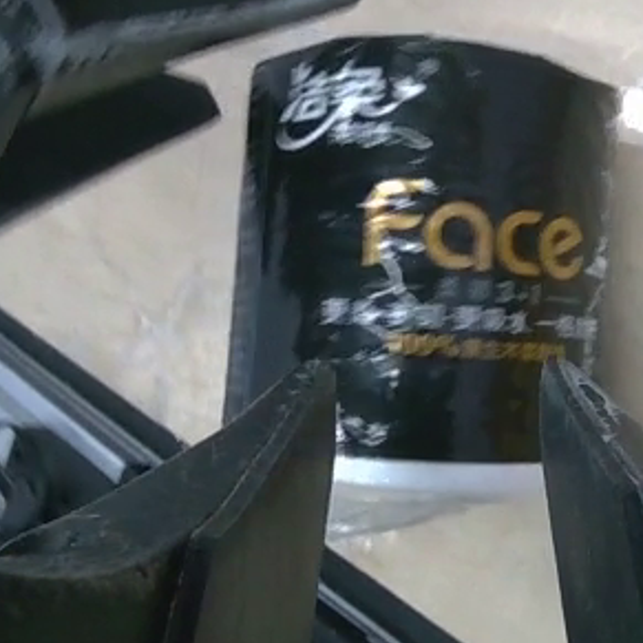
the black gold-print roll at (427, 186) distance to camera - 7.6 inches
grip width for the black gold-print roll at (427, 186) - 3.5 inches
